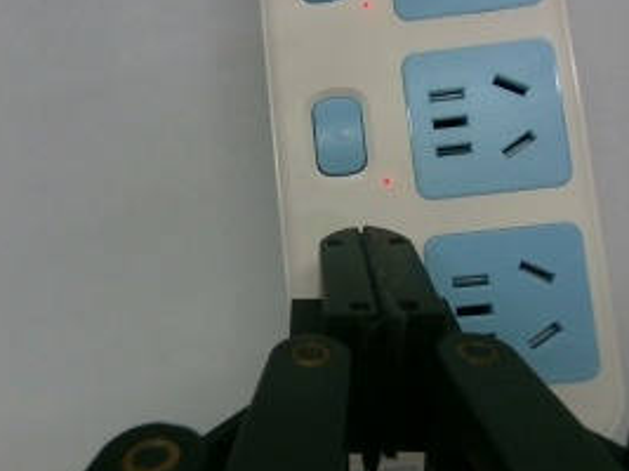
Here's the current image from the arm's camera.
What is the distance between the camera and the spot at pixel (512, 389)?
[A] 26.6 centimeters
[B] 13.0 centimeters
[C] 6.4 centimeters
C
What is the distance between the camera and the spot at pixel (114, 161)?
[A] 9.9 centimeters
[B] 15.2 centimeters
B
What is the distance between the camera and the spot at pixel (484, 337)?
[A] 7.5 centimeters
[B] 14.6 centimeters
A
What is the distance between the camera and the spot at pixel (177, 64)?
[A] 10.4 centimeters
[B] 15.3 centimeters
B
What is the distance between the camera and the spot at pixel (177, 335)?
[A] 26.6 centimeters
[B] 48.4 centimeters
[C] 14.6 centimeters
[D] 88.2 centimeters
C
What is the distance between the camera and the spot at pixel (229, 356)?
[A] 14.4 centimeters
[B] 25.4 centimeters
A
